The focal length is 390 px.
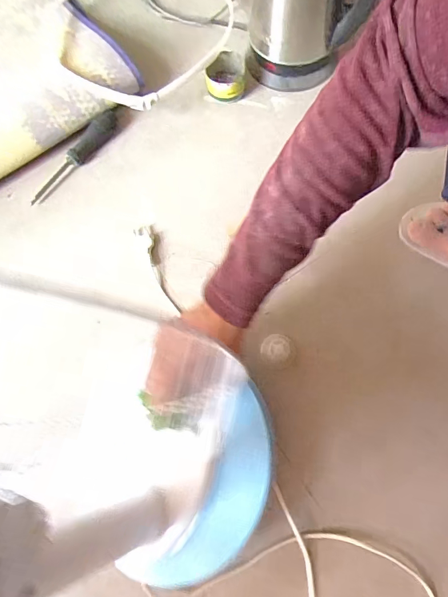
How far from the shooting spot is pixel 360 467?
19.45 inches

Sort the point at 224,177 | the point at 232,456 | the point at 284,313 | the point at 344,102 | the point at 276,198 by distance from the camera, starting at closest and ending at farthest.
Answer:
the point at 344,102 < the point at 276,198 < the point at 232,456 < the point at 284,313 < the point at 224,177

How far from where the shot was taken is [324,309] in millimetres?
541

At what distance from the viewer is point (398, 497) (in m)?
0.477

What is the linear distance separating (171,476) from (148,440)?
4.8 centimetres

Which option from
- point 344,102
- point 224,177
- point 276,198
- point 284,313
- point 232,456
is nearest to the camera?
point 344,102

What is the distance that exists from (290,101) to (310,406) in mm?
474

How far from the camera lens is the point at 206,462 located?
42.4 centimetres

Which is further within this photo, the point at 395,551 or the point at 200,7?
the point at 200,7

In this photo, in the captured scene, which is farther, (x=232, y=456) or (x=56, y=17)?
(x=56, y=17)

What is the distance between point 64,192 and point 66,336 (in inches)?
8.64

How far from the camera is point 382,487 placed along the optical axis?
483 mm

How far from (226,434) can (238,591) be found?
18.4 centimetres

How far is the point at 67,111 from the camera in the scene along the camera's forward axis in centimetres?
57.2

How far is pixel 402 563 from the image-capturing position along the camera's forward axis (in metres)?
0.436

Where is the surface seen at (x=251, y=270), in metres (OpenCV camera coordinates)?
(0.023, -0.024, 0.325)

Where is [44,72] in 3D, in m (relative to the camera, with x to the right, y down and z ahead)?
(-0.262, -0.330, 0.565)

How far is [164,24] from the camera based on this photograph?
0.661m

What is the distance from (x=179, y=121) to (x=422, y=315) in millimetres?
474

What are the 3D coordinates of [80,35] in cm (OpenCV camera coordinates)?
(-22.7, -41.8, 61.4)

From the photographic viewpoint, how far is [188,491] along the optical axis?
1.372ft

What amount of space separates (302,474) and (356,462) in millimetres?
75

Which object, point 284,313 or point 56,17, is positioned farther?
point 56,17
